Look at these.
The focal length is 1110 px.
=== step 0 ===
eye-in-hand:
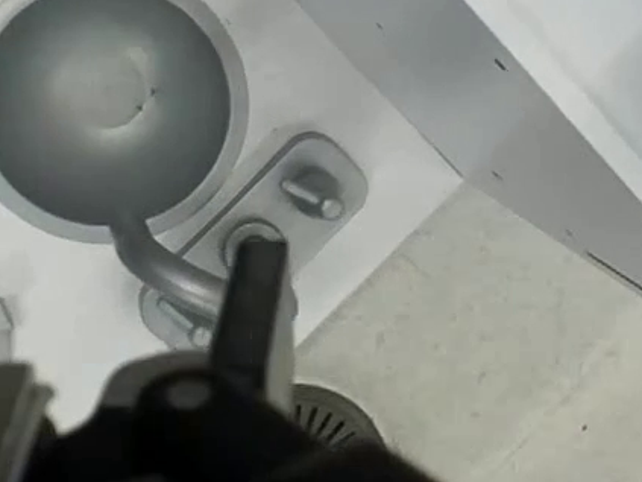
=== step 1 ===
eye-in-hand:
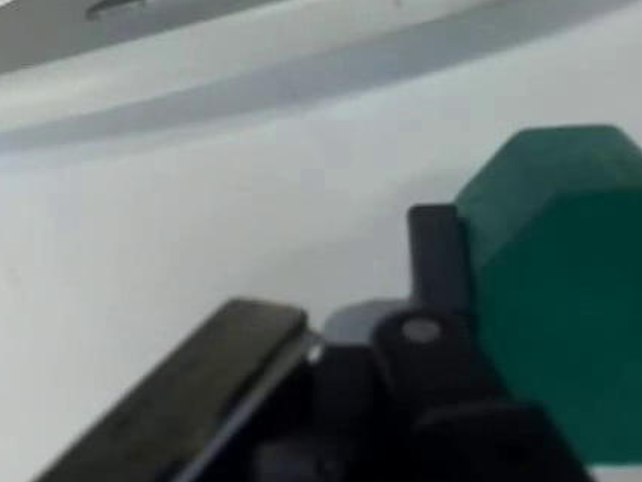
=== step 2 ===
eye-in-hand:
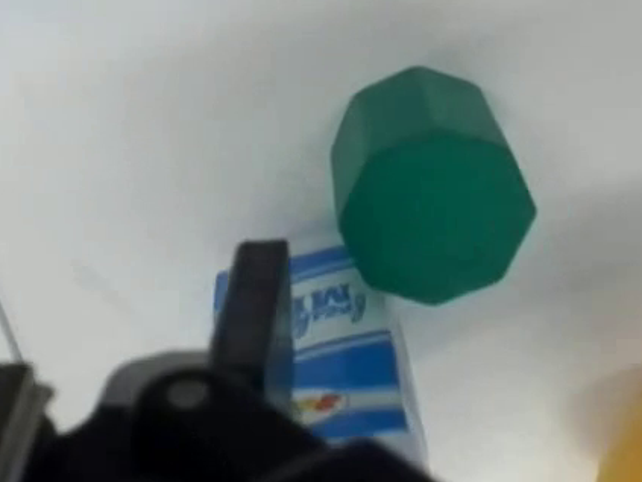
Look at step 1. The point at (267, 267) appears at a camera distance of 23 cm.
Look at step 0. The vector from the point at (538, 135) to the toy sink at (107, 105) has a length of 38 cm.
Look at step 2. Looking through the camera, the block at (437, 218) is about 22 cm away.
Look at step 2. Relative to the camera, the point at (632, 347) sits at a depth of 28 cm.
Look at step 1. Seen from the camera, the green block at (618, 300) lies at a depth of 14 cm.
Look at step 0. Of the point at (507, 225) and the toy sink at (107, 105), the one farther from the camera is the point at (507, 225).
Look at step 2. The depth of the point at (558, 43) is 25 cm.
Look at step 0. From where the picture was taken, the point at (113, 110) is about 68 cm away.
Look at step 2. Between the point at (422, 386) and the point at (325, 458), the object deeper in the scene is the point at (422, 386).
